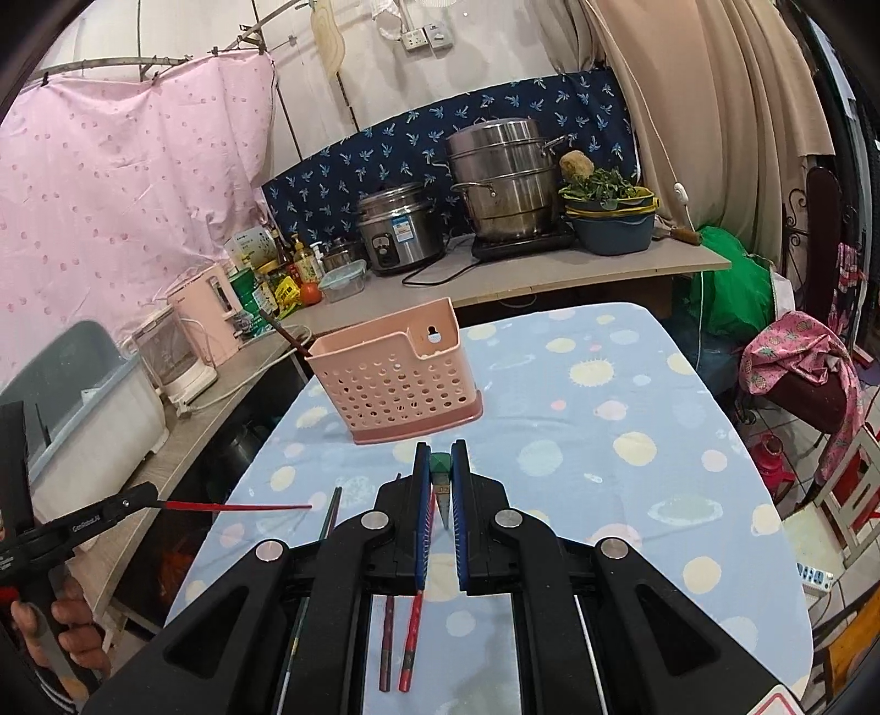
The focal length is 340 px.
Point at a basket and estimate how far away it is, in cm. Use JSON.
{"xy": [395, 375], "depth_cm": 39.2}
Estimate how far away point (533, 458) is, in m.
0.342
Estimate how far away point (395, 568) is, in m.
0.063
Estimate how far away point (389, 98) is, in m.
0.991
